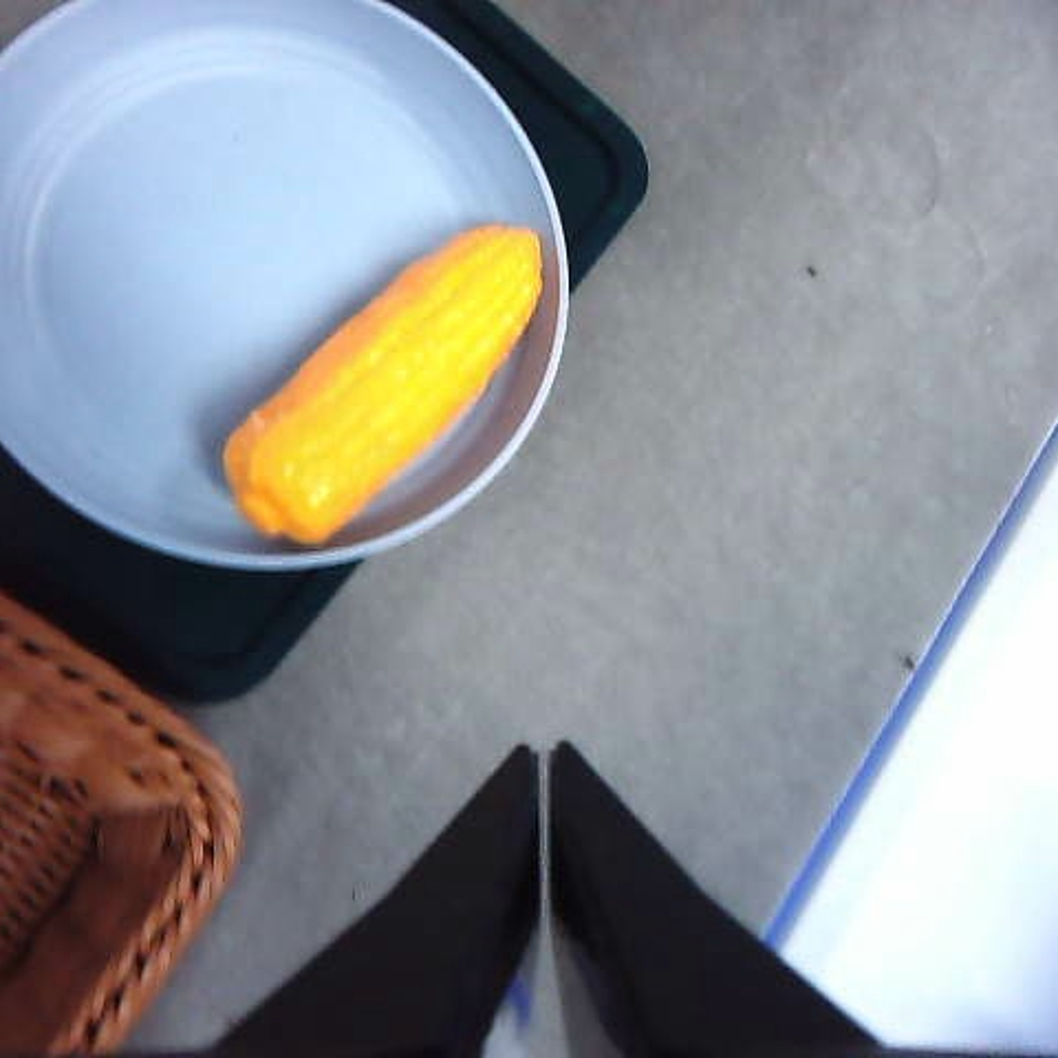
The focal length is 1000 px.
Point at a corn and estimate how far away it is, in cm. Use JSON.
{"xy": [380, 391], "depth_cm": 31.6}
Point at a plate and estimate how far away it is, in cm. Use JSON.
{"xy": [179, 186], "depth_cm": 35.3}
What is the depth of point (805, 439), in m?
0.410
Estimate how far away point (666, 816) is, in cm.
37.3
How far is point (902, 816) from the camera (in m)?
0.396
